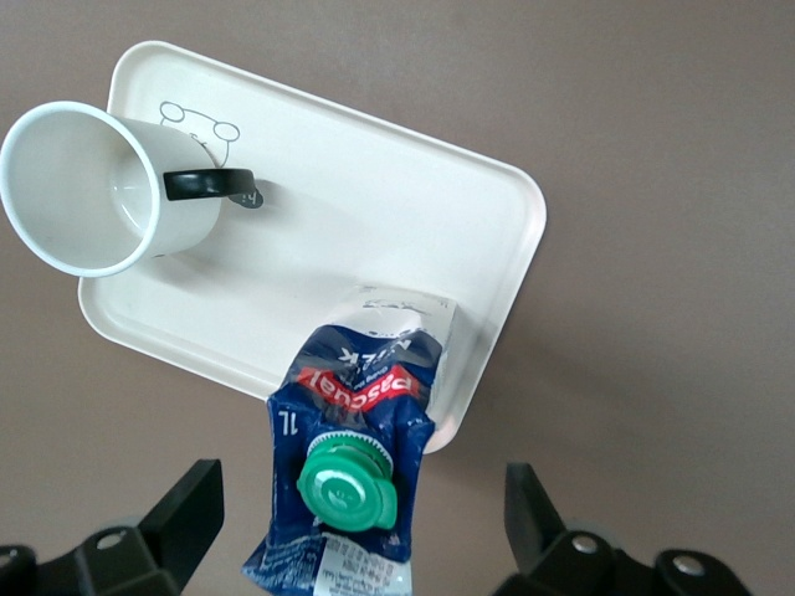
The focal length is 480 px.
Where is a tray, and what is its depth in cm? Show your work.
Pixel: (377, 204)
Edge pixels: (242, 392), (344, 106)
Span in pixels = √((344 − 242)² + (392 − 106)²) = 304 px
Actual span ≈ 22.4 cm
Depth = focal length × actual span ÷ span in pixels = 480 × 22.4 ÷ 304 = 35.4 cm
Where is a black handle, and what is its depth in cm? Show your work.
Pixel: (214, 183)
Edge pixels: (165, 188), (256, 188)
Span in pixels = 256 − 165 = 91 px
Actual span ≈ 5.7 cm
Depth = focal length × actual span ÷ span in pixels = 480 × 5.7 ÷ 91 = 30.1 cm
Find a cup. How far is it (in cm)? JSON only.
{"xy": [97, 183], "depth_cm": 32.6}
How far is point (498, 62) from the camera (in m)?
0.304
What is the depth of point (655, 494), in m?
0.359
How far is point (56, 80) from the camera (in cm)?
33.9
